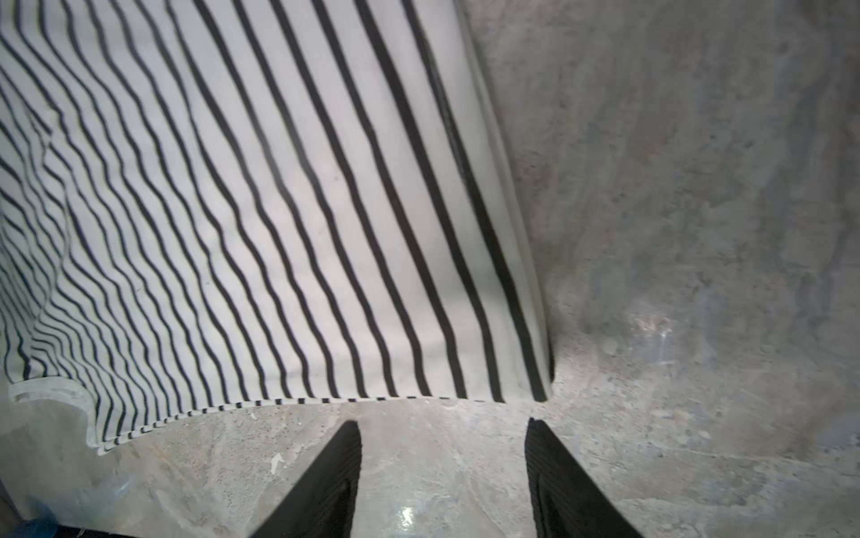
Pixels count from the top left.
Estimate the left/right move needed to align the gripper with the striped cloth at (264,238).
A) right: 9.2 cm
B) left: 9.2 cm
B)
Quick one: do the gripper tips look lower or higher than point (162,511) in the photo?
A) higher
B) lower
A)
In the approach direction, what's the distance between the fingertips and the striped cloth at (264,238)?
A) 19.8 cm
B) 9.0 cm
B)
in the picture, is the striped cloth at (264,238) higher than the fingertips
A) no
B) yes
B)
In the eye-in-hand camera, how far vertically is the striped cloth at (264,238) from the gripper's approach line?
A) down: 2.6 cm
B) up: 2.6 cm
B)
